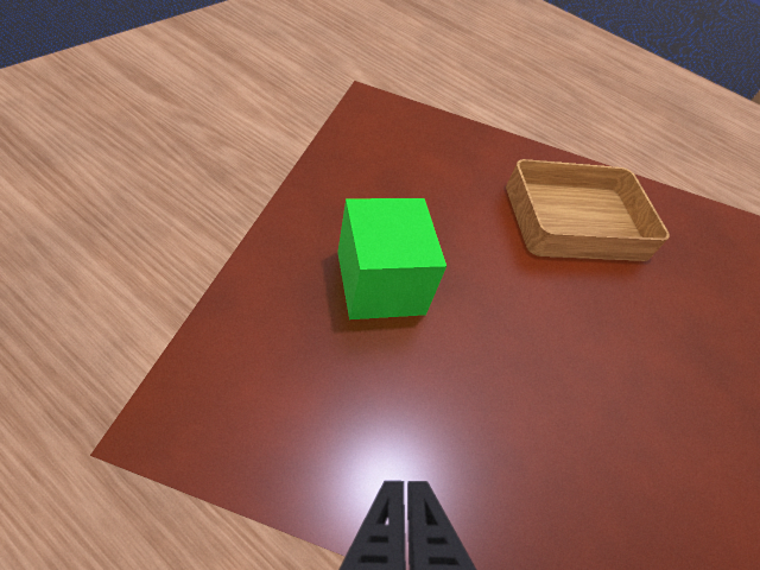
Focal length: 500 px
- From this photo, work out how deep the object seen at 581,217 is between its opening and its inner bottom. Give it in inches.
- 0.9in
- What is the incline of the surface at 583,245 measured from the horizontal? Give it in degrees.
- 90 deg
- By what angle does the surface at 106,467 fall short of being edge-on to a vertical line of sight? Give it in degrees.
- 87 deg
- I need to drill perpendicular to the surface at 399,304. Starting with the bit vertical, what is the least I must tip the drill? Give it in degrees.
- 90 deg
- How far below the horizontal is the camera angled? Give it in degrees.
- 51 deg
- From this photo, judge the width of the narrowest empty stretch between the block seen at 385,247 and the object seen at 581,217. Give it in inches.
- 3.8in
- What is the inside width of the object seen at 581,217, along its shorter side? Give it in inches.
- 3.2in
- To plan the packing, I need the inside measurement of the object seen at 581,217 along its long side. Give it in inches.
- 4.1in
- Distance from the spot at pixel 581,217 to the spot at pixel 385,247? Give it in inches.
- 8.2in
